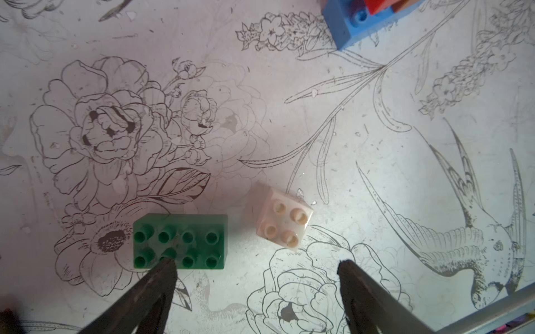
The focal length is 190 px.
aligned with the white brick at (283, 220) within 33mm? Yes
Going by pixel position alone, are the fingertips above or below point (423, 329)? Above
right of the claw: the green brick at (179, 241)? No
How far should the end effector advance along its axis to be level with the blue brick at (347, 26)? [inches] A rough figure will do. 4in
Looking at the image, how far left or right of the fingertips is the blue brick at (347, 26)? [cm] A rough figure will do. Right 6cm
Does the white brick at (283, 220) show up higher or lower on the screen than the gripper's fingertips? Higher
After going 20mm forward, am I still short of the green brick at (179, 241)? Yes
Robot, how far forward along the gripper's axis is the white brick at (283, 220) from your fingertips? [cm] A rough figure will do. 4cm
